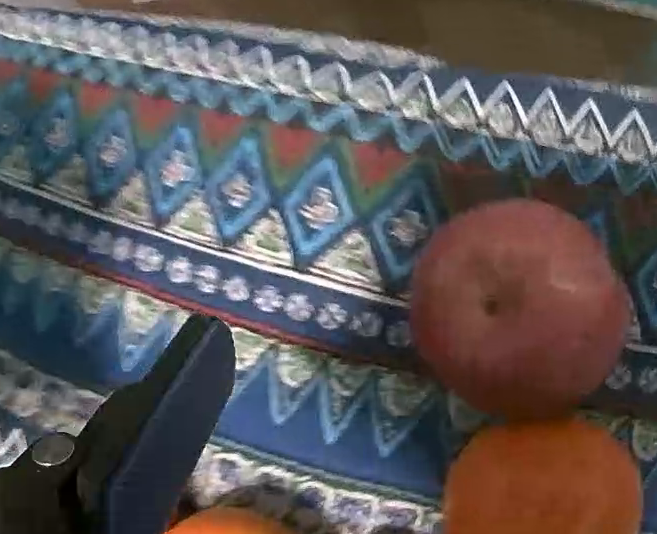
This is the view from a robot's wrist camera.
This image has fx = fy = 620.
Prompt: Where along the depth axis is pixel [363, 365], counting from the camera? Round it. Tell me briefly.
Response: It's about 25 cm away.

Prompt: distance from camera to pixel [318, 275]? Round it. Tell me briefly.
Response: Its depth is about 25 cm.

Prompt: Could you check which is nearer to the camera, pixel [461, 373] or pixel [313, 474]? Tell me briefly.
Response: pixel [461, 373]

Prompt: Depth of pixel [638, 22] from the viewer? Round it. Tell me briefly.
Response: Around 32 cm.

